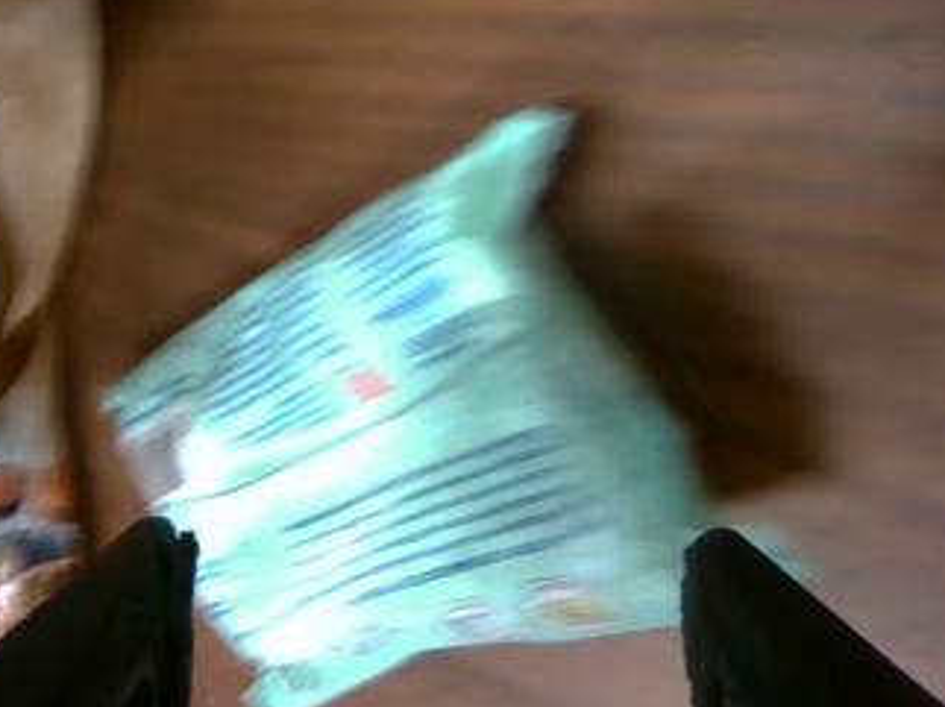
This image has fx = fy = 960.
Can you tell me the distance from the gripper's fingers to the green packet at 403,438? That's about 54 millimetres.
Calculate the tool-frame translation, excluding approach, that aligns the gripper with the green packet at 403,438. Move the gripper 10 millimetres to the left and 20 millimetres down.
